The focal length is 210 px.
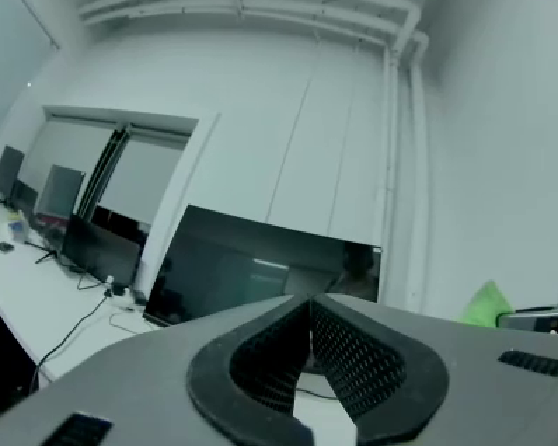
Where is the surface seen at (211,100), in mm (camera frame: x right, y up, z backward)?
(-457, 769, -1209)

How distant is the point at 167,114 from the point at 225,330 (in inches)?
58.50

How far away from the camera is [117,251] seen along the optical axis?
0.93 metres

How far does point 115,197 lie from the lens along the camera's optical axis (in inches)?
51.91

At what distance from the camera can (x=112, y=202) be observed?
4.307 feet

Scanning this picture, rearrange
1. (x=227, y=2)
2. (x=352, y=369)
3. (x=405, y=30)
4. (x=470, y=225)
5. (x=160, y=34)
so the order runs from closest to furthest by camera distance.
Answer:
(x=352, y=369), (x=470, y=225), (x=405, y=30), (x=227, y=2), (x=160, y=34)

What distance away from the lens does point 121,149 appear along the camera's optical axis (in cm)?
138.7

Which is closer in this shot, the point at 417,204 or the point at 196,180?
the point at 417,204

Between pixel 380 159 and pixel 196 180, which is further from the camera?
pixel 196 180

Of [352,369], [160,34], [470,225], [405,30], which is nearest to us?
[352,369]

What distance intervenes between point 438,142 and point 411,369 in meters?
1.46

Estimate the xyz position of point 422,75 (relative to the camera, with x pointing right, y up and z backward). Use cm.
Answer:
(110.3, 113.6, -117.3)

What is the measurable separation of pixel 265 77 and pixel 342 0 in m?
0.89

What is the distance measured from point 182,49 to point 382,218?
195.2cm

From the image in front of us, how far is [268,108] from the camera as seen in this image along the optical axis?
116.7cm

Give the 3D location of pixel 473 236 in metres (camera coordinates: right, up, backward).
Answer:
(0.875, -0.092, -0.744)

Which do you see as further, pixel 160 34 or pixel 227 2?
pixel 160 34

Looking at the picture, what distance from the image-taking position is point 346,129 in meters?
1.11

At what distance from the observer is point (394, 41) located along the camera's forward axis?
3.474 feet

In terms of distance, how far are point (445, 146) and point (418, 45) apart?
2.733 ft

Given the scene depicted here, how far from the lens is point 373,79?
1184mm

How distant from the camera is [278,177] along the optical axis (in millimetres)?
1073

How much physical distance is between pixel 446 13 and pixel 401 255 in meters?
2.14
